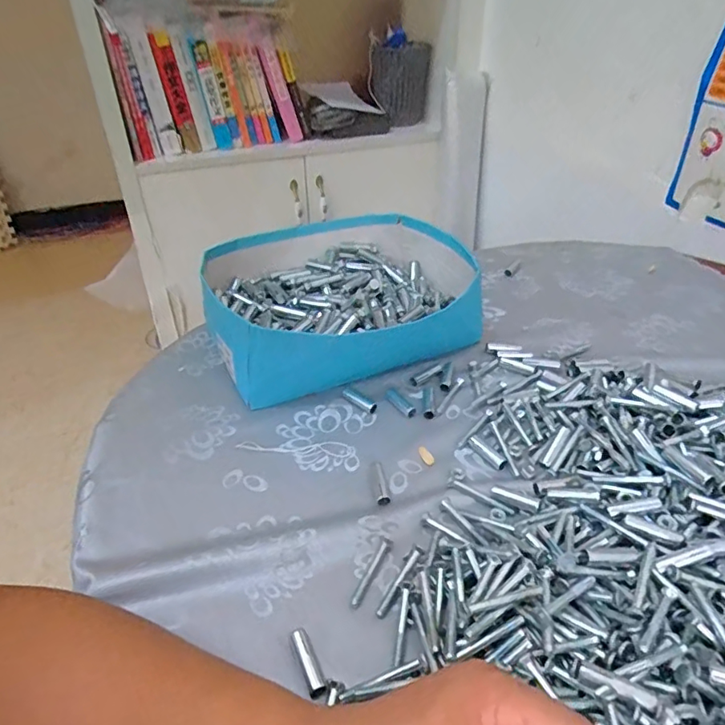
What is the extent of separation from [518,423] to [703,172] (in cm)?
58.0

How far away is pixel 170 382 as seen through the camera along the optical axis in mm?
566

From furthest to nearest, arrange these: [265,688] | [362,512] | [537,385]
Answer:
1. [537,385]
2. [362,512]
3. [265,688]

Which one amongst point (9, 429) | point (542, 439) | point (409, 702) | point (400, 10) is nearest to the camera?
point (409, 702)

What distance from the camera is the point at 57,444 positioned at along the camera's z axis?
152.9 cm

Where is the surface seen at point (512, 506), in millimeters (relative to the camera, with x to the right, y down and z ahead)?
(119, 115, 421)

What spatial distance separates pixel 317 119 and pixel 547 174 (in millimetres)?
574

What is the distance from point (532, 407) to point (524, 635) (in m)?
0.239

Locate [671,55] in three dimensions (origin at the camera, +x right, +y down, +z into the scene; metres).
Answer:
(0.664, -0.658, 1.131)

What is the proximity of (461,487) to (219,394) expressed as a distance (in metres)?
0.261

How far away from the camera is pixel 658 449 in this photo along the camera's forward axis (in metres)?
0.433

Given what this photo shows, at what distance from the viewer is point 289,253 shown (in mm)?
684

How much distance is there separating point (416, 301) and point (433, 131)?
32.63 inches

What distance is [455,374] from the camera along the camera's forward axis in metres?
0.556

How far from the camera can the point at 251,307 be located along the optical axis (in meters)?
0.596

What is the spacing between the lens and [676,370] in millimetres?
581

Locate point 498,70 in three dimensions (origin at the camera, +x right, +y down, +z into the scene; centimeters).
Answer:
(31.4, -67.3, 121.6)

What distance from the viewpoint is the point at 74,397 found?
166.0 cm

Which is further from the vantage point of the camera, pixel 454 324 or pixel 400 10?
pixel 400 10

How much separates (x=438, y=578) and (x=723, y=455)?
26.5 cm

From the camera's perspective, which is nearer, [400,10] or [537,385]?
[537,385]

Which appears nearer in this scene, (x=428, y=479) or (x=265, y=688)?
(x=265, y=688)

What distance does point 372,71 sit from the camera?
51.70 inches
